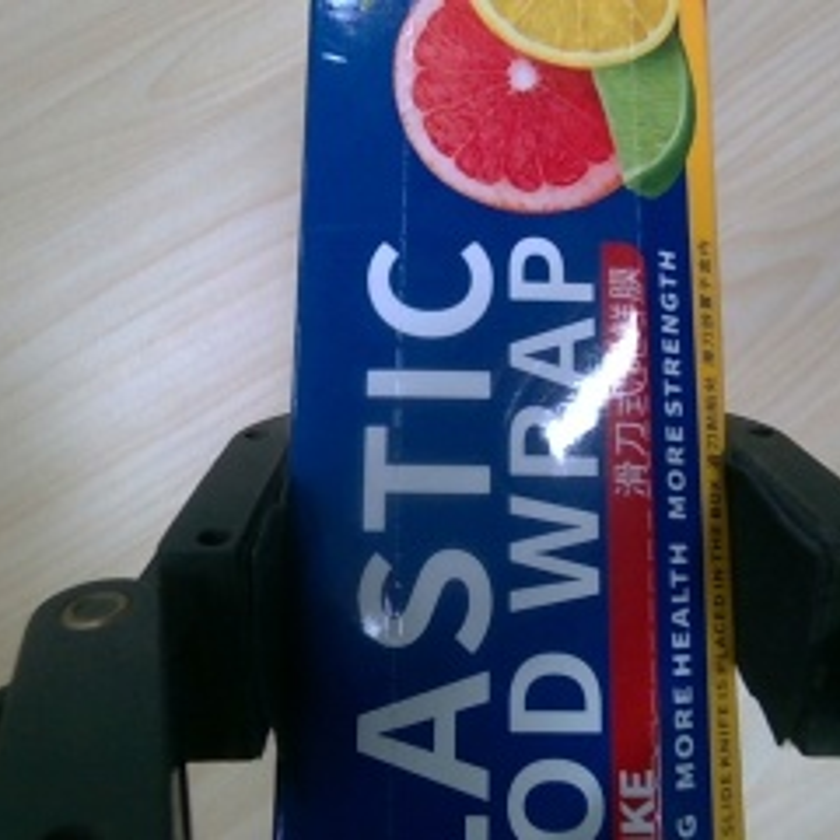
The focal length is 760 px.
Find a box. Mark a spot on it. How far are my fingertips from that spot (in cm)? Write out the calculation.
Where the fingertips would meet: at (492, 470), depth ≈ 11.4 cm
Box: at (512, 691), depth ≈ 8.4 cm
Ahead = object depth − fingertip depth = 8.4 − 11.4 = -3.0 cm
Right of the fingertips ≈ 0.0 cm
Down from the fingertips ≈ 2.2 cm
Total distance = √(ahead² + right² + down²) = √((-3.0)² + 0.0² + 2.2²) = 3.7 cm
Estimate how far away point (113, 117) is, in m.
0.257
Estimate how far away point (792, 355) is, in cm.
30.7
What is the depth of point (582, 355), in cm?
9.1
